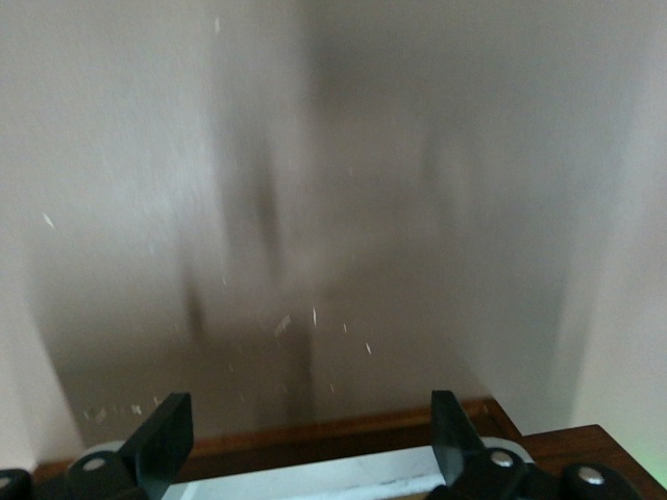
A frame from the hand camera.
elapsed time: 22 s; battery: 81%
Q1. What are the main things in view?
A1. Grey reflective surface, brown wood-like edges, white bar-like piece, black gripper fingers

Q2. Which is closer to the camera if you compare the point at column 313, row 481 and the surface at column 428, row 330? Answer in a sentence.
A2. The point at column 313, row 481 sits closer.

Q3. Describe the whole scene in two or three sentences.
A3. A shiny, brushed-looking grey surface with blurry dark reflections and small pale scuffs fills most of the view. Along the bottom are dark brown wood-like edges and a white bar-like piece. Two black gripper fingers with round metal fasteners reach in from the lower edge.

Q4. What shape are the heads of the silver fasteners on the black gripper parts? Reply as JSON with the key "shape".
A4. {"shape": "round"}

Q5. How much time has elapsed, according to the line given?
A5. 22 s

